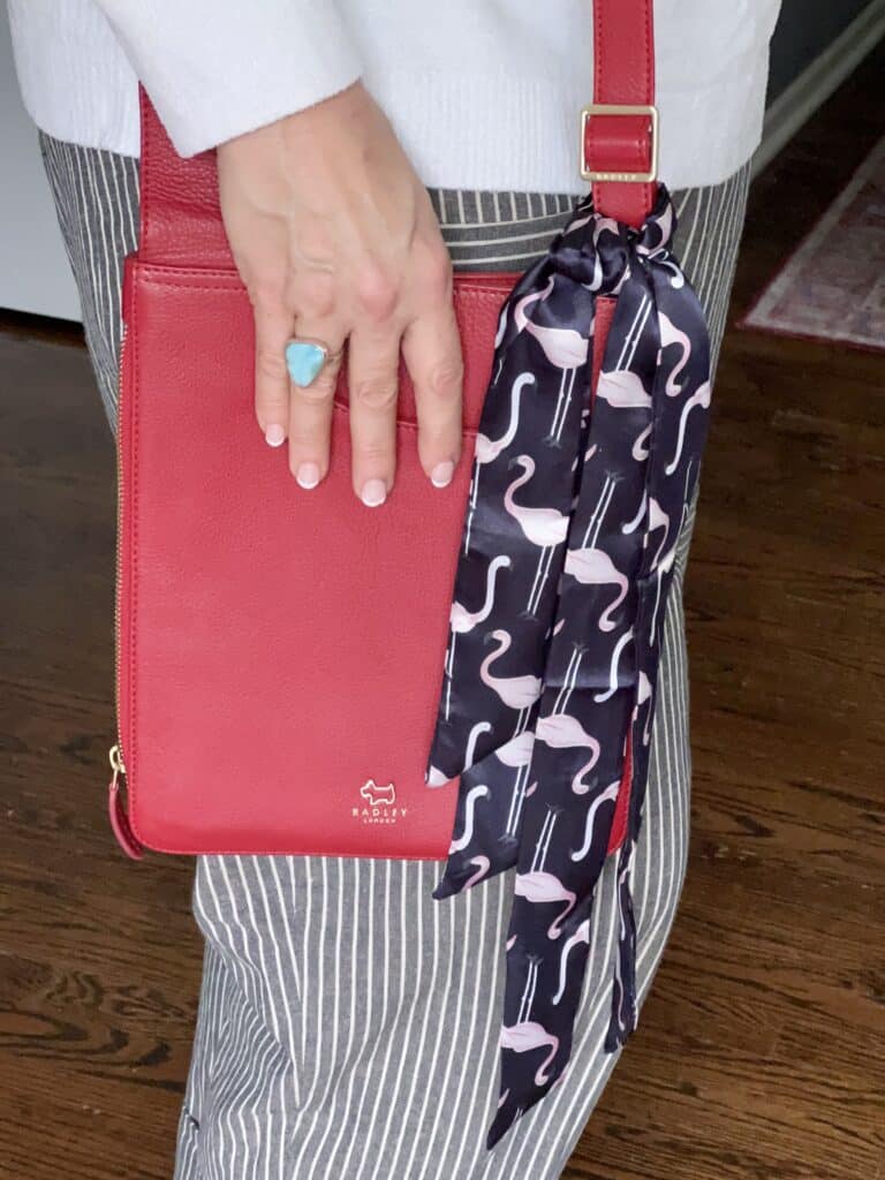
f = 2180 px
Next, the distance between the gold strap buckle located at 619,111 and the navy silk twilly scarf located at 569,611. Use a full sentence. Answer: The segment joining the gold strap buckle located at 619,111 and the navy silk twilly scarf located at 569,611 has a length of 8.7 inches.
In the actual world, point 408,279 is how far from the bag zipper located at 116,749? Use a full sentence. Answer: The bag zipper located at 116,749 lies at a distance from point 408,279 of about 12.1 inches.
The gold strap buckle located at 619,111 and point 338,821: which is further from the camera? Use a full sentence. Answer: Depth comparison of the gold strap buckle located at 619,111 and point 338,821: the farther is point 338,821.
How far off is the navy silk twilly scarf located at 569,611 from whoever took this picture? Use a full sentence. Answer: The navy silk twilly scarf located at 569,611 has a depth from the camera of 38.0 inches.
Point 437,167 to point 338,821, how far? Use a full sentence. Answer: Measured point to point, point 437,167 and point 338,821 are 12.2 inches apart.
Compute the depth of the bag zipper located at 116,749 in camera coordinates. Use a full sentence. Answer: The estimated depth of the bag zipper located at 116,749 from the camera is 41.9 inches.
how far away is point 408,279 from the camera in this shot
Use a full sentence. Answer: From the look of it, point 408,279 is 34.9 inches from the camera.
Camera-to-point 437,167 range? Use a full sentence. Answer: From the look of it, point 437,167 is 35.7 inches from the camera.
